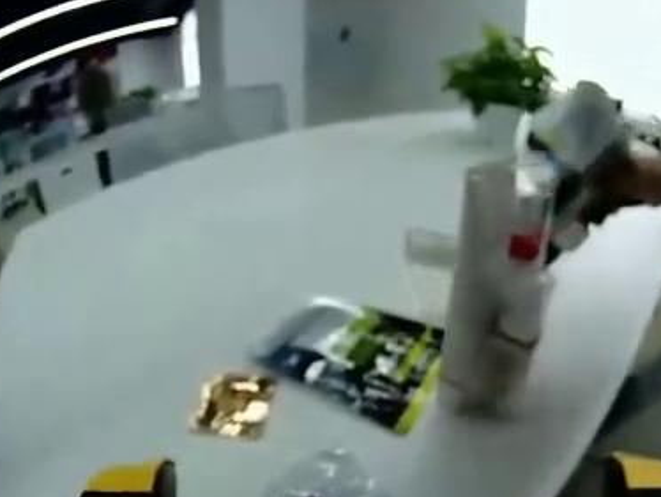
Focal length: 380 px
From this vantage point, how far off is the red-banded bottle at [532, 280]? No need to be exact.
It's roughly 19 centimetres from the lens.
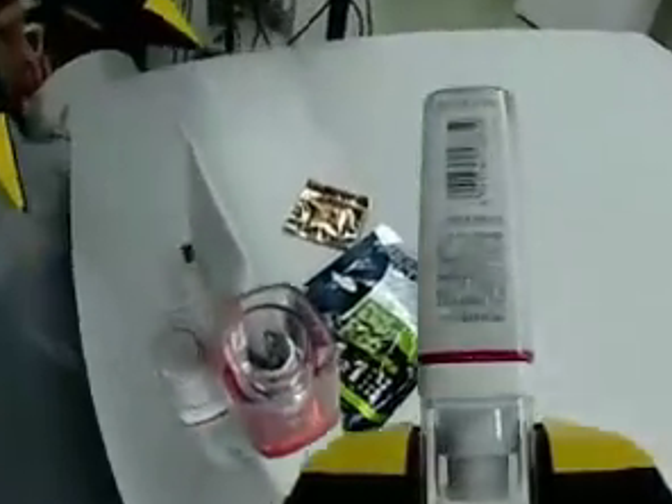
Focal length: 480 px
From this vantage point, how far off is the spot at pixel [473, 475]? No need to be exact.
It's roughly 10 centimetres from the lens.
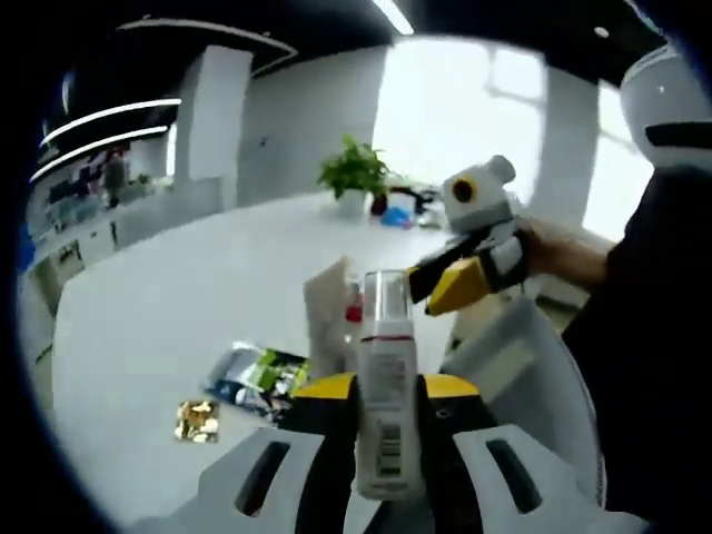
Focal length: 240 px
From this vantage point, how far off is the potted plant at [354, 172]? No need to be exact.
It's roughly 99 centimetres from the lens.
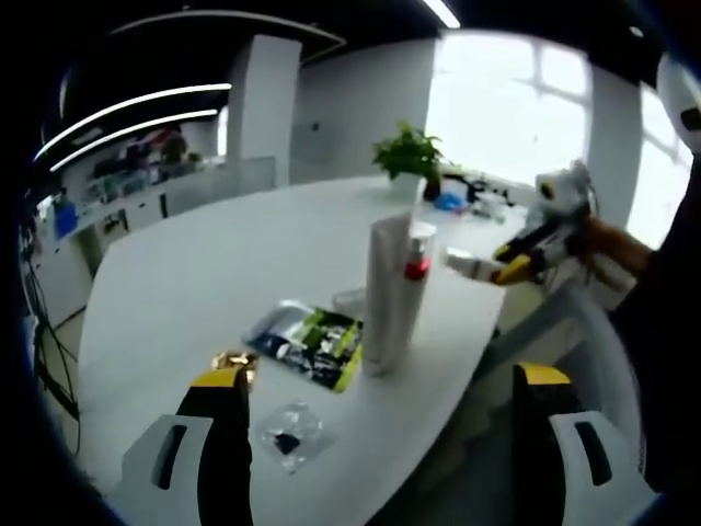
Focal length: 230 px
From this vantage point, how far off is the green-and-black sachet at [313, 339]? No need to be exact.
It's roughly 30 centimetres from the lens.
